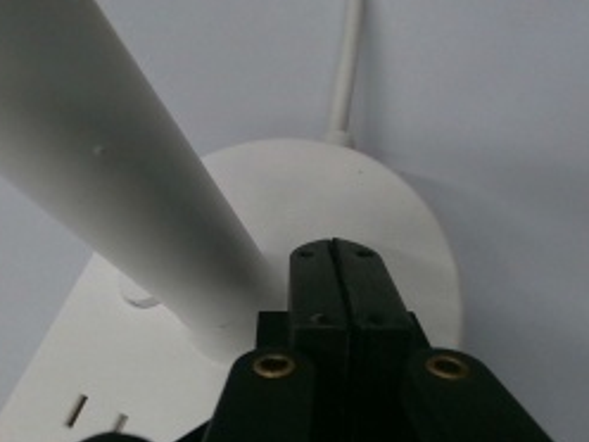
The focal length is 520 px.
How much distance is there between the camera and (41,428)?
12.1 centimetres

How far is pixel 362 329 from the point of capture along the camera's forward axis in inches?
2.76

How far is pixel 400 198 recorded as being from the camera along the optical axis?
0.421 ft

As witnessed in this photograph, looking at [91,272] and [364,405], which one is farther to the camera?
[91,272]

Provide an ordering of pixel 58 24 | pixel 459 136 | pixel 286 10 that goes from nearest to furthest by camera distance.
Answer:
pixel 58 24
pixel 459 136
pixel 286 10

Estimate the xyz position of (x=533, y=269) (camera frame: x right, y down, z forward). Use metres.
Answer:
(0.063, 0.013, 0.139)

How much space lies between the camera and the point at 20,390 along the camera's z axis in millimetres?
129

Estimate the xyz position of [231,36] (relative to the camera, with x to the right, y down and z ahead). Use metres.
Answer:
(-0.026, -0.077, 0.218)

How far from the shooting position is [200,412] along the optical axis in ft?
0.328

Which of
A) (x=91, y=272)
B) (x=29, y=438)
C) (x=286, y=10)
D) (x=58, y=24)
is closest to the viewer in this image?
(x=58, y=24)

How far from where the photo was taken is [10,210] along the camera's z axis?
0.671 ft

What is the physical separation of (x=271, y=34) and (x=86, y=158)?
16.7cm

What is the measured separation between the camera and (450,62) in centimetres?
18.0

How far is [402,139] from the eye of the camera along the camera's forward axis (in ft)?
0.559

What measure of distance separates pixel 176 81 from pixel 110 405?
0.454 feet

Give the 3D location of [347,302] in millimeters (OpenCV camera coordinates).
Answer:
(8, 12, 78)

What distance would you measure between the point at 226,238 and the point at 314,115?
10.4 centimetres

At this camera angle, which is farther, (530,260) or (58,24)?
(530,260)

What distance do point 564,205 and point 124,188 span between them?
124 mm

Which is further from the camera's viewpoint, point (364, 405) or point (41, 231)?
point (41, 231)

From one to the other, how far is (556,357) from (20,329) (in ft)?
0.546

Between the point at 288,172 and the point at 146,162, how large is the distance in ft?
0.249

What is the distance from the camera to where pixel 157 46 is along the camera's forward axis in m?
0.229
